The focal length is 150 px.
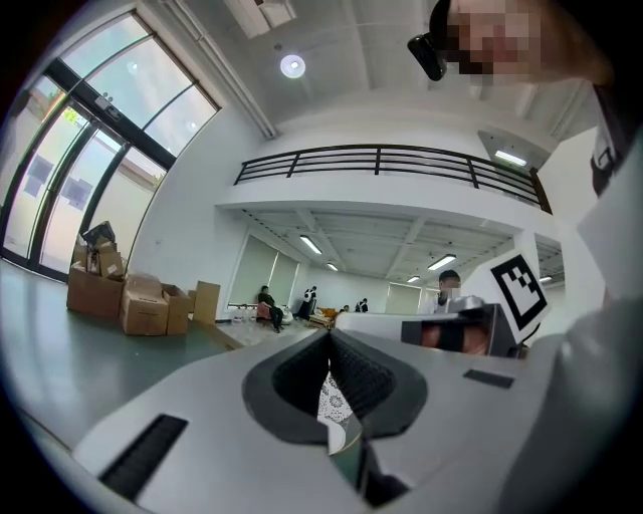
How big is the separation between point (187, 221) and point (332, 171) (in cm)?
283.1

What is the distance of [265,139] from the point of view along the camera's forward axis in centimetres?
343.7

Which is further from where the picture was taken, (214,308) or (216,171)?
(214,308)

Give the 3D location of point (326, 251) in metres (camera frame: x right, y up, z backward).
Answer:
(0.089, 0.129, -4.859)

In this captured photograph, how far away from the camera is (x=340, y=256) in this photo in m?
5.22

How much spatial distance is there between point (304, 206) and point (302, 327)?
4.41 metres

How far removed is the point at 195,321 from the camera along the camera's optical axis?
2.35 m

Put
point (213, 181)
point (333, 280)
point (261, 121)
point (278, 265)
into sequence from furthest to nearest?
point (333, 280) > point (278, 265) > point (261, 121) > point (213, 181)

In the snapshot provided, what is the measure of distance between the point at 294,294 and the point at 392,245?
488.4cm

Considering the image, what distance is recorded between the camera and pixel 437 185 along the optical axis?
1526mm

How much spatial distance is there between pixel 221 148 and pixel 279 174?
1642 mm

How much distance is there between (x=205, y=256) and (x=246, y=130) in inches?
128.76

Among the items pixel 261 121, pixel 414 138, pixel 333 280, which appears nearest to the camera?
pixel 414 138

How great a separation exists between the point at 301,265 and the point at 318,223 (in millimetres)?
3969

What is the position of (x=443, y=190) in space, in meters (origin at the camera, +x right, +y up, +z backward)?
(1.476, 0.804, -1.490)

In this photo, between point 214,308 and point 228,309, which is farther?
point 228,309

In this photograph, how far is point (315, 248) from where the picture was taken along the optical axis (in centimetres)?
395.4

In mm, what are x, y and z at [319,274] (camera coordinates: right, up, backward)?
(-159, -937, -7351)

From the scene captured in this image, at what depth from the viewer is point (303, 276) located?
7.13 metres

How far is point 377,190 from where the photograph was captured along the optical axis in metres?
1.75

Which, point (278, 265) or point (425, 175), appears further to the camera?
point (278, 265)

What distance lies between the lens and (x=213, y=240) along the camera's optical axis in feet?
9.51

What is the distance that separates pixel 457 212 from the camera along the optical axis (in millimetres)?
1390
